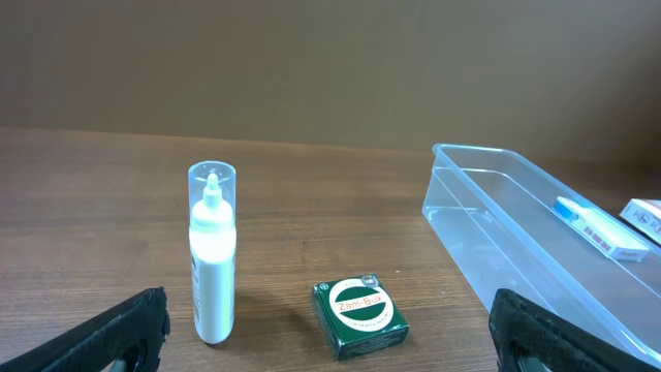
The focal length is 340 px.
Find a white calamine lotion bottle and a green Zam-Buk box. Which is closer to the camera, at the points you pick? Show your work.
White calamine lotion bottle: at (212, 175), depth ≈ 21.1 cm
Green Zam-Buk box: at (364, 323), depth ≈ 27.0 cm
Comparison: 21.1 < 27.0
Closer: white calamine lotion bottle
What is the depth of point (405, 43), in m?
0.572
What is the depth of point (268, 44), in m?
0.533
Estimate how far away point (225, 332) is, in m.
0.260
